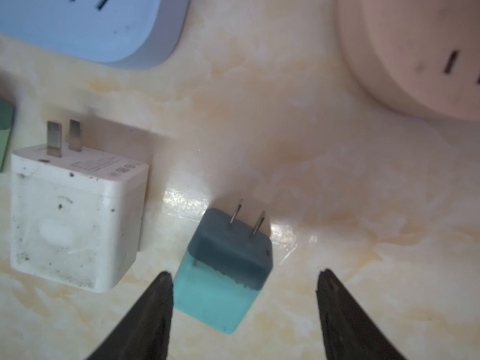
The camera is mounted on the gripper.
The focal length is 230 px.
If a caption for this image read 'the white plug is on the left, the teal charger is on the right', would the caption contain an error?
a: no b: yes
a: no
A sideways reach starts at the white plug and ends at the teal charger. Which image direction is that, left or right?
a: left b: right
b: right
